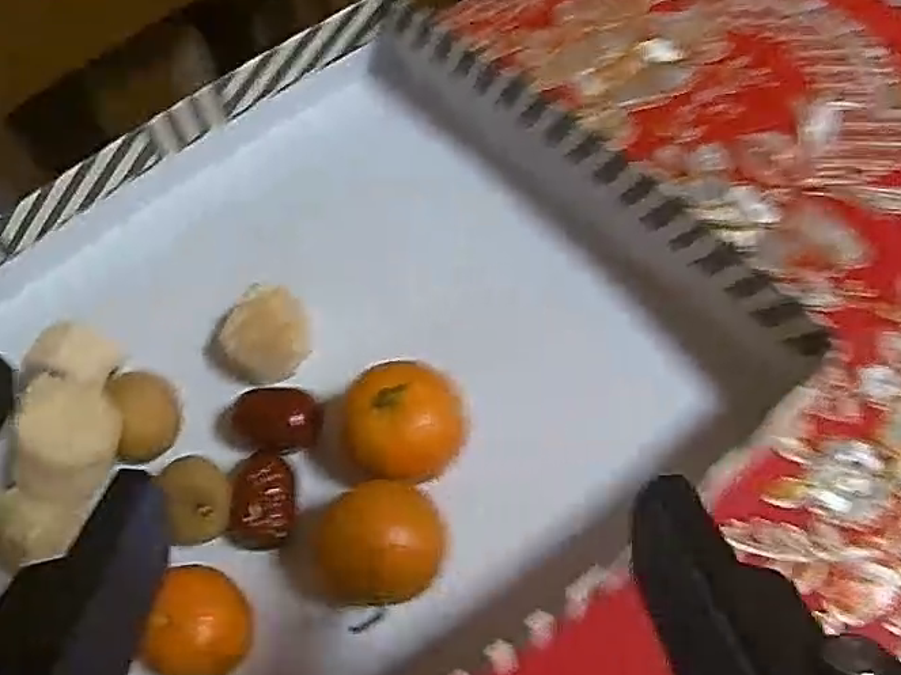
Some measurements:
distance from camera to the orange? Give it in cm.
19.2
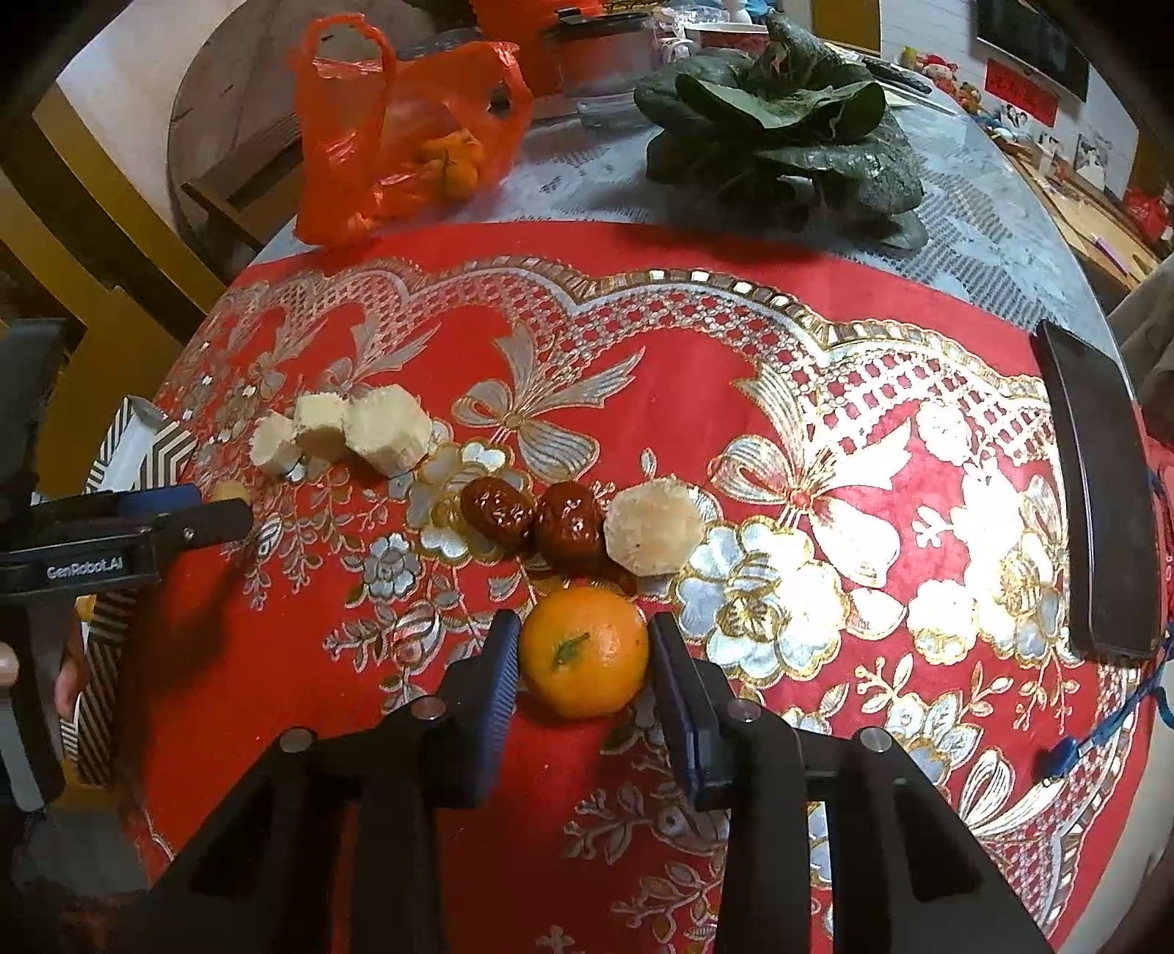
distance from camera to the pale peeled chunk? Give it in cm.
12.3
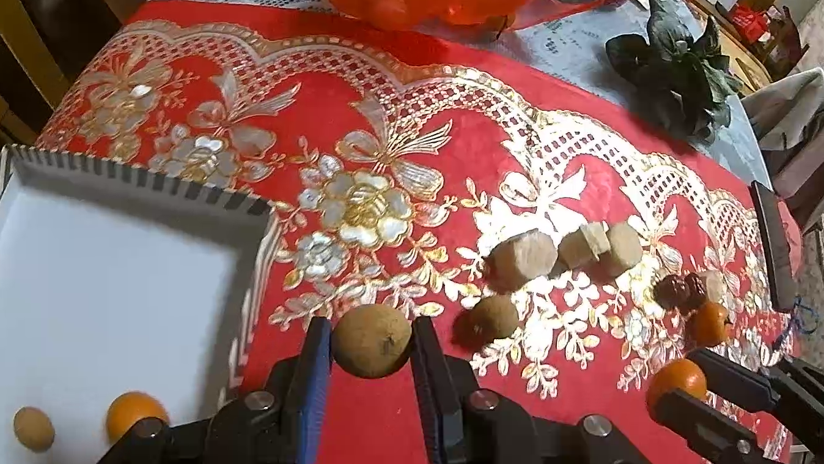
distance from camera to the red cloth? Give it in cm.
24.0
